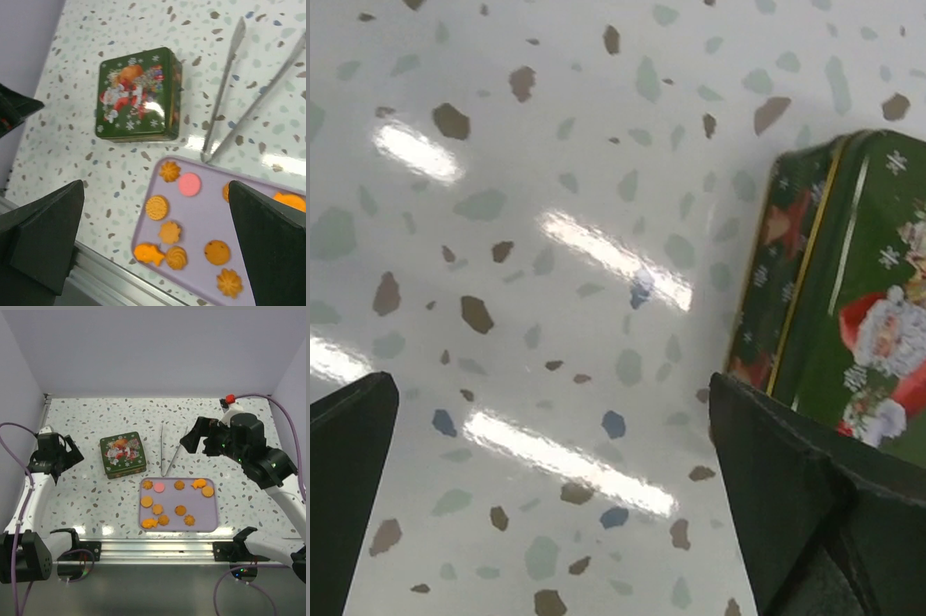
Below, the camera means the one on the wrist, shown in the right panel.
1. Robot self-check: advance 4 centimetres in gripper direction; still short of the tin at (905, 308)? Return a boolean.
true
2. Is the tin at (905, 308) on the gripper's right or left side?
right
